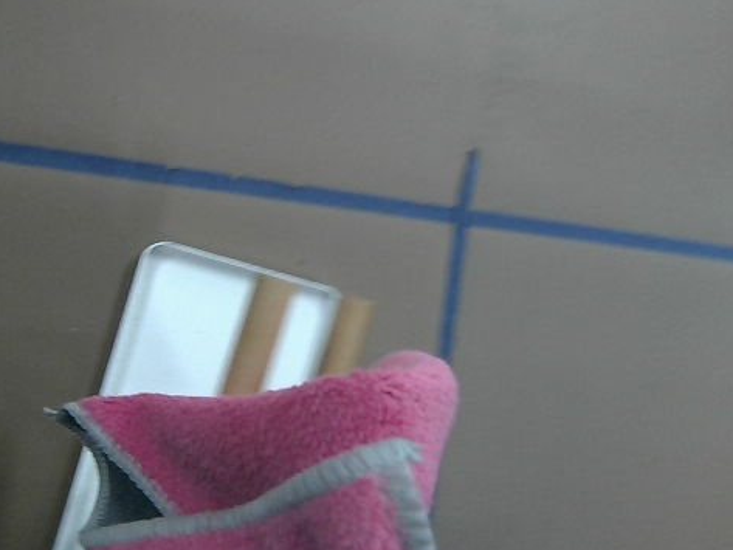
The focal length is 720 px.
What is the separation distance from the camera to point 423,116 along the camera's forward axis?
15.92 inches

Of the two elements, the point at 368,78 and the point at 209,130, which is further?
the point at 368,78

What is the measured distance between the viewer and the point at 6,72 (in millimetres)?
326

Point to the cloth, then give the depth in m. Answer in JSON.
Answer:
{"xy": [271, 518], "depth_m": 0.155}

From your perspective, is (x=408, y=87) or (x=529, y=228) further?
(x=529, y=228)

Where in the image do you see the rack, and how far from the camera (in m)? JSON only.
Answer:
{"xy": [185, 316], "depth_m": 0.363}

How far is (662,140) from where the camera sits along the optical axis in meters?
0.464

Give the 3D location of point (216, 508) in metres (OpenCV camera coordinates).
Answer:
(-0.035, 0.054, 0.164)

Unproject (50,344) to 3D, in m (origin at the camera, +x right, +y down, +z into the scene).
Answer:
(-0.153, 0.034, 0.340)

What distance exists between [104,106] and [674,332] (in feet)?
1.213

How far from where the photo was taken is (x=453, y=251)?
0.416 m

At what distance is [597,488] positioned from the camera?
461 mm

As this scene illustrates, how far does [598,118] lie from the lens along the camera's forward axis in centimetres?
44.6

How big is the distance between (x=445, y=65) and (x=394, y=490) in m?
0.308

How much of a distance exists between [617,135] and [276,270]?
0.750 ft

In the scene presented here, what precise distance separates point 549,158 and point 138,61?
0.239m

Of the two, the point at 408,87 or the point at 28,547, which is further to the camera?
the point at 408,87

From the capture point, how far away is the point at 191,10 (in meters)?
0.355

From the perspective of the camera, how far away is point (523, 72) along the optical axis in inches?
16.74
